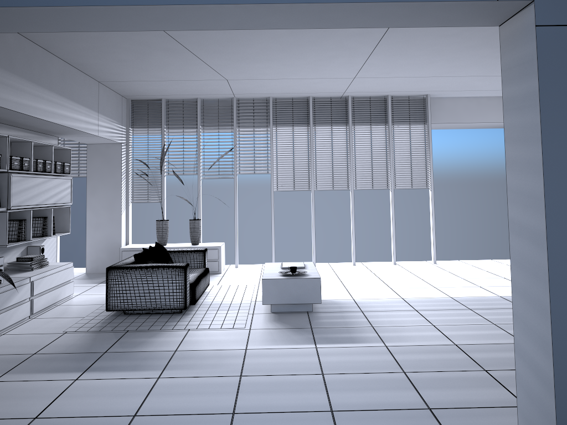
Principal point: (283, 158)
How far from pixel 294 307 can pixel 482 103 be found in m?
5.89

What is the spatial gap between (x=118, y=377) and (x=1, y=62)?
3.23m

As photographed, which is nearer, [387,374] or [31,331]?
[387,374]

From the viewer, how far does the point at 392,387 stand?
3.33 m

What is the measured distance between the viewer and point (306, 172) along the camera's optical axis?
8.88 metres

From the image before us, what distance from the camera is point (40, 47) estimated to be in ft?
18.4

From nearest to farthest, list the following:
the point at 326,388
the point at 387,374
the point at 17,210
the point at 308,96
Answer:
the point at 326,388 < the point at 387,374 < the point at 17,210 < the point at 308,96

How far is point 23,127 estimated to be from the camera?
621 cm

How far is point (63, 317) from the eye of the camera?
17.6ft

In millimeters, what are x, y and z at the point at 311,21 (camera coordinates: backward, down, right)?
(-2505, -701, 144)

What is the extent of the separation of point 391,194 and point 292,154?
6.27 feet

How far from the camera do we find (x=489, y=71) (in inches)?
283

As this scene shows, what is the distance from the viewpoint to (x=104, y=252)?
8.37 m

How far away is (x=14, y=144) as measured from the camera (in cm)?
602

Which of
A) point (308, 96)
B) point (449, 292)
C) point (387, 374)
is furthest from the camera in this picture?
point (308, 96)

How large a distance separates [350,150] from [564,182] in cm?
623

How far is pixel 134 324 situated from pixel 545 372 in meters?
3.99

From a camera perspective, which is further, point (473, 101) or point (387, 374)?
point (473, 101)

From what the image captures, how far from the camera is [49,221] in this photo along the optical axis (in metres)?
6.51

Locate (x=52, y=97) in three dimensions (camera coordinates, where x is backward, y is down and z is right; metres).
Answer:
(-5.90, -0.74, -2.79)

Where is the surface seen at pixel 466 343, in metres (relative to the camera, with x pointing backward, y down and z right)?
(-4.23, 1.61, 1.59)

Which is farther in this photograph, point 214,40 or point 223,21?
point 214,40

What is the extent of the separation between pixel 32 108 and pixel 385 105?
588 cm
